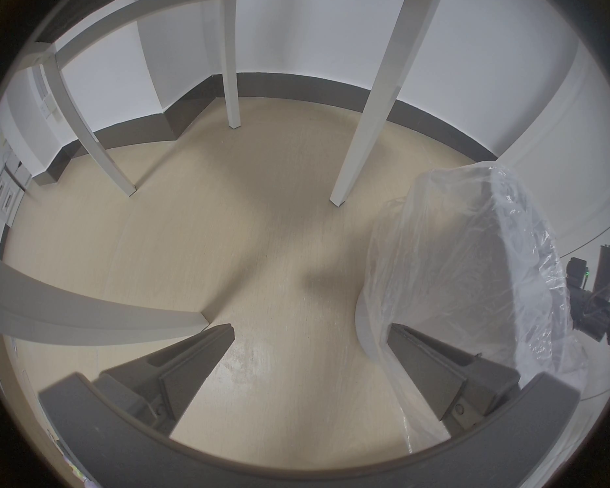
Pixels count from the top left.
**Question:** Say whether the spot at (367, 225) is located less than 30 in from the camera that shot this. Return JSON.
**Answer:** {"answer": true}

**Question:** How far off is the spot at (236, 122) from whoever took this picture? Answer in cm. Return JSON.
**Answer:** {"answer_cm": 38.9}

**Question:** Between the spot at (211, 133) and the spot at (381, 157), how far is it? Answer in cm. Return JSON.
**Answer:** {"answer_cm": 48.8}

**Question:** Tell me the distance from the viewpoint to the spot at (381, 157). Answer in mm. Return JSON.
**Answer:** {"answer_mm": 423}

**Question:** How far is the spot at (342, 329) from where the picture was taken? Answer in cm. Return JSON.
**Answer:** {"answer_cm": 25.0}

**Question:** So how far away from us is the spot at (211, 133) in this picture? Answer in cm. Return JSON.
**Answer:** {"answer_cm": 39.0}

